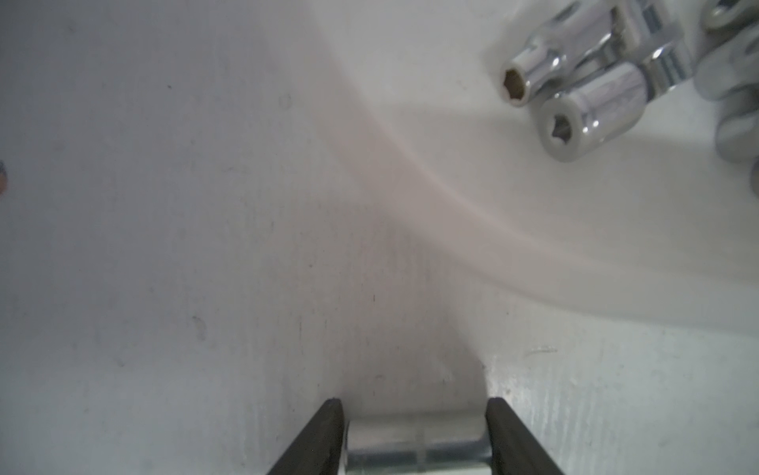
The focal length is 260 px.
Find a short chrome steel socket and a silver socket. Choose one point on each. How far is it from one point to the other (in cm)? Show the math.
Short chrome steel socket: pixel (575, 33), depth ~ 8.2 cm
Silver socket: pixel (591, 113), depth ~ 7.8 cm
Gap in the image plane ~ 2.5 cm
Depth gap = 8.2 - 7.8 = 0.4 cm
Straight-line distance = sqrt(gap in the image plane**2 + depth gap**2) = sqrt(2.5**2 + 0.4**2) = 2.5 cm
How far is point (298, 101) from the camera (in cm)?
8.8
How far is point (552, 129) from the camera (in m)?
0.085
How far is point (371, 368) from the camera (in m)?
0.095
